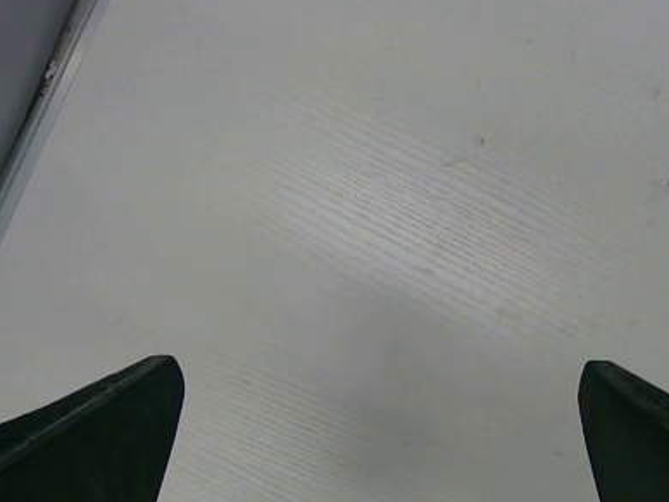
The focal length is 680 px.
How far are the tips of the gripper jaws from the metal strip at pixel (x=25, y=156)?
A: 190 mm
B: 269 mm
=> B
